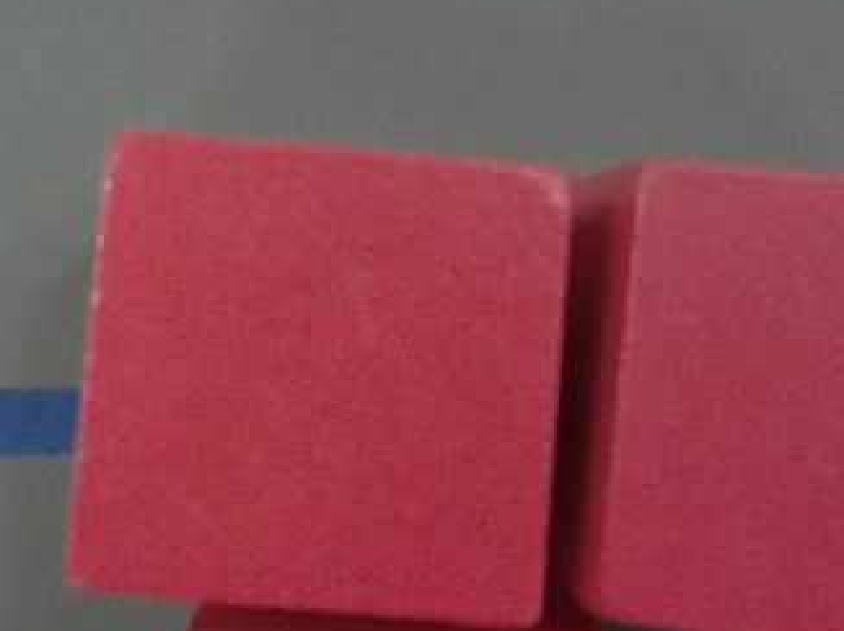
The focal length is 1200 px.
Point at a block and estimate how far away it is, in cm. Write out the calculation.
Pixel: (324, 345)
Opposite edges: (87, 358), (554, 399)
Size in pixels = √((554 - 87)² + (399 - 358)²) = 469 px
Physical size ≈ 5.0 cm
Distance from the camera = focal length · physical size / size in pixels = 1200 · 5.0 / 469 = 12.8 cm
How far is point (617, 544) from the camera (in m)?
0.127
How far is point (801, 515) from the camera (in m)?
0.127
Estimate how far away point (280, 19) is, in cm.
18.1
